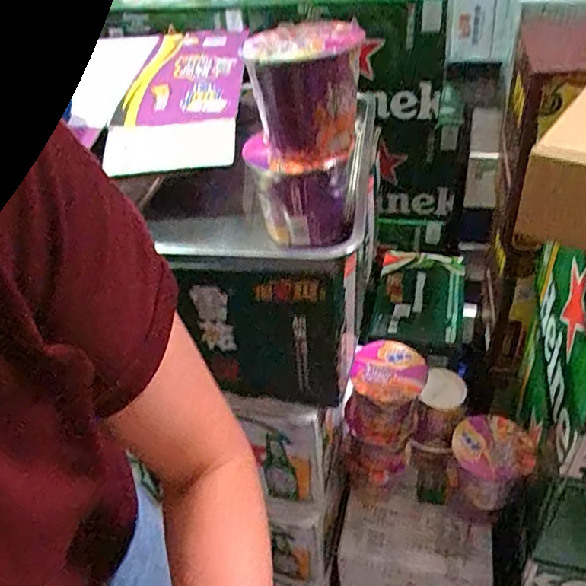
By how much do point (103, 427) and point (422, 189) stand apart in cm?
105.8

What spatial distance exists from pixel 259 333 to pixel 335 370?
0.332ft

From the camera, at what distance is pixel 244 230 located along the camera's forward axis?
0.608 meters

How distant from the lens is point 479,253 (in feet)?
3.790

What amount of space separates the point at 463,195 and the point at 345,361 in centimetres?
66.5

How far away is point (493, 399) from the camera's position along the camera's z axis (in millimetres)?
1091

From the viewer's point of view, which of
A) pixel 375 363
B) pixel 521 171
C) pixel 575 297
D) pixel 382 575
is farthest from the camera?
pixel 521 171

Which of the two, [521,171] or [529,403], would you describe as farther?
[521,171]

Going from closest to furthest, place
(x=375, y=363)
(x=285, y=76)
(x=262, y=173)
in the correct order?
(x=285, y=76), (x=262, y=173), (x=375, y=363)

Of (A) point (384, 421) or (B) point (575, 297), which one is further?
(A) point (384, 421)

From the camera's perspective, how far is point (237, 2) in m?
1.061

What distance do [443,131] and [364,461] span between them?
0.685 metres

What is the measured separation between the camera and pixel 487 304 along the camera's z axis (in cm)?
126.2

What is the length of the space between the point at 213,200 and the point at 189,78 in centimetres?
24.7

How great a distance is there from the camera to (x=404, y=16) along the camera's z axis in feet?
3.236

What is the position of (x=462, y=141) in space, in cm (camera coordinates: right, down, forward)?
(35.3, -31.7, 111.1)

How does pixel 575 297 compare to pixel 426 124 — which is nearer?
pixel 575 297

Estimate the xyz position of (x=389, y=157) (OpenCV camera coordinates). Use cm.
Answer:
(20.9, -29.5, 115.6)

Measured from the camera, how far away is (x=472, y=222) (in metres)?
1.197

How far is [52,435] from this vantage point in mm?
235

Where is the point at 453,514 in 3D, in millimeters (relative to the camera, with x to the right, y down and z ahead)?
(271, 372, 897)

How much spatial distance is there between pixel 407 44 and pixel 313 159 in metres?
0.655

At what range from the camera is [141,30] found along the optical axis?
3.587 feet
